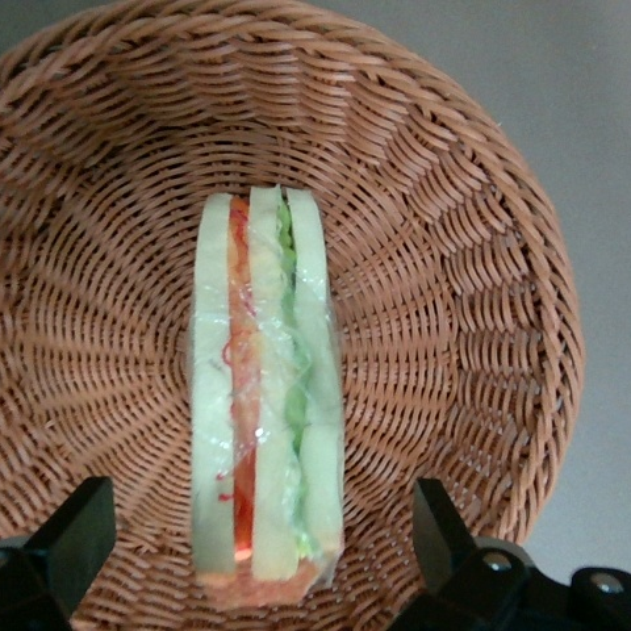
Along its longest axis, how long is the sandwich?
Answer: Approximately 15.3 centimetres.
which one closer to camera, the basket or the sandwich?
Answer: Looks like the sandwich.
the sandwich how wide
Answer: The sandwich: about 4.8 centimetres.
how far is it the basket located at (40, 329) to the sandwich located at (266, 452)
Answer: My estimate is 15.5 centimetres.
